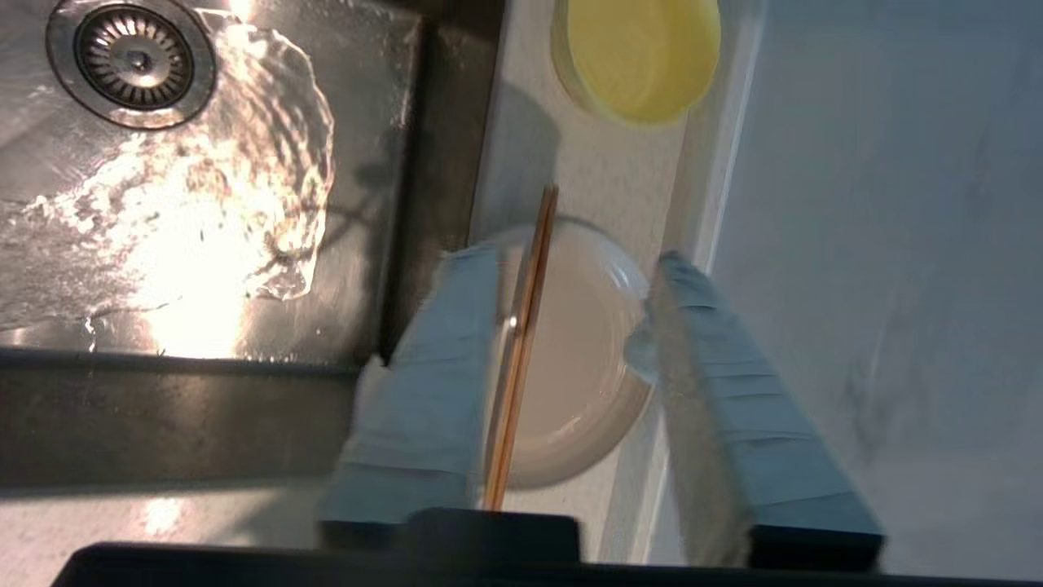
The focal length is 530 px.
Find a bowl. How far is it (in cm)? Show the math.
Location: (639, 54)
Opposite edges: (554, 63), (717, 63)
Span in the image = 717 − 554 = 163 px
True span ≈ 11.7 cm
Depth = focal length × true span ÷ span in the image = 530 × 11.7 ÷ 163 = 38.0 cm
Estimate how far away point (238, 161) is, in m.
0.499
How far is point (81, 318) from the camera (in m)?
0.466
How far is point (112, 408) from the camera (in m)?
0.417
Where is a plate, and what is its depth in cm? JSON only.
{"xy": [571, 359], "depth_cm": 40.2}
